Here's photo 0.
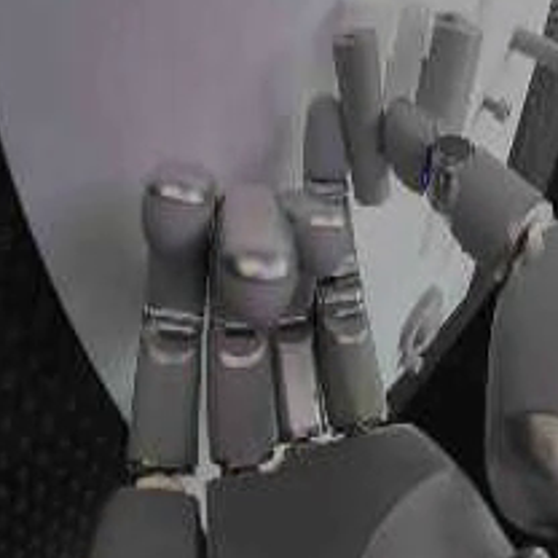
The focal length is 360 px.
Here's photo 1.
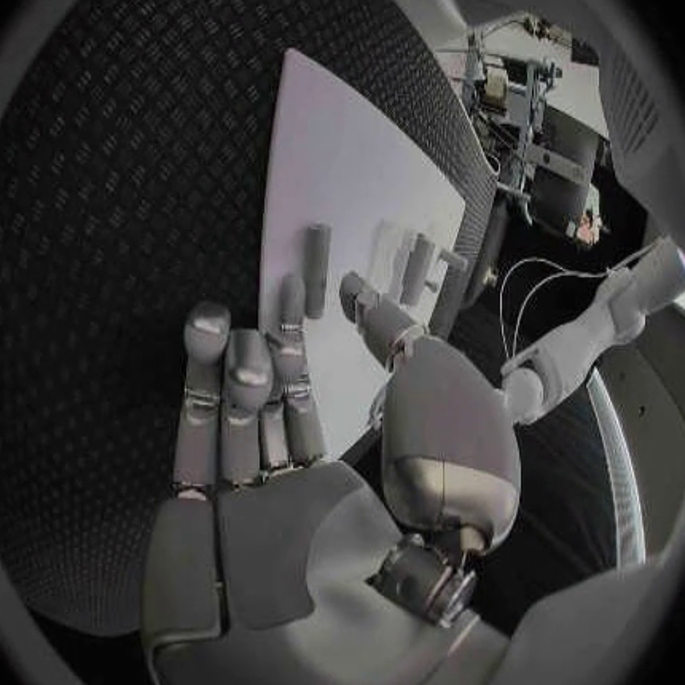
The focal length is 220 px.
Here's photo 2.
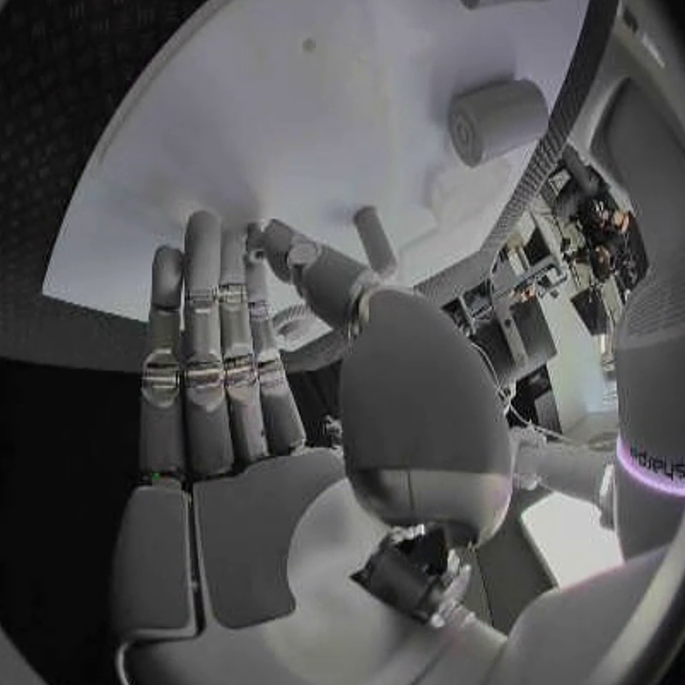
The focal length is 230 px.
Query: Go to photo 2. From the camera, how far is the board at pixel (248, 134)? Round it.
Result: 7 centimetres
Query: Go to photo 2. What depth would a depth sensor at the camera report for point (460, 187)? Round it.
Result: 16 centimetres
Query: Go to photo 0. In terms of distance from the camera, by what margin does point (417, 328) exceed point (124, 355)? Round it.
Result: 18 centimetres
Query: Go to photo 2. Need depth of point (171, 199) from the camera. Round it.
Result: 8 centimetres
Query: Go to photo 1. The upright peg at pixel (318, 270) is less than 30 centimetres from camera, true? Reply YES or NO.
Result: YES
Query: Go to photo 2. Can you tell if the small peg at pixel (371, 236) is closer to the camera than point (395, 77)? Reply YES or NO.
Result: NO
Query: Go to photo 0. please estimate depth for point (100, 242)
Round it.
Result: 11 centimetres
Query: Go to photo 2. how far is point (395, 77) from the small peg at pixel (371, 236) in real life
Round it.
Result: 7 centimetres
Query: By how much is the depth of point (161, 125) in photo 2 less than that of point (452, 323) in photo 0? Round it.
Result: 42 centimetres
